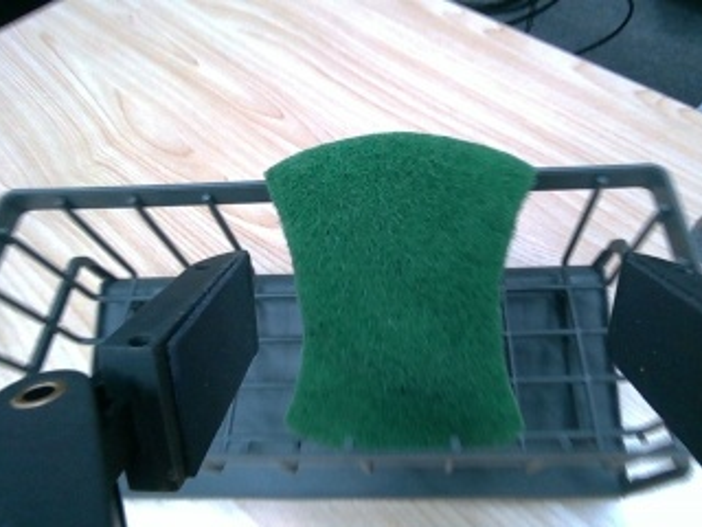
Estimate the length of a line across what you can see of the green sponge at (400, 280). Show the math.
Actual span ≈ 9.1 cm
Edges: (400, 135), (400, 446)
Span in pixels = 446 - 135 = 311 px
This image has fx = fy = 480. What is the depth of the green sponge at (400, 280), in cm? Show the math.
Depth = focal length * actual span / span in pixels = 480 * 9.1 / 311 = 14.0 cm
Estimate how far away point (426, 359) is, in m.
0.138
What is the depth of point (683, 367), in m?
0.078
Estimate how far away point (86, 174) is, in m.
0.311
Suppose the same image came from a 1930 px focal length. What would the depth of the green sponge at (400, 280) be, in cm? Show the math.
Depth = focal length * actual span / span in pixels = 1930 * 9.1 / 311 = 56.5 cm
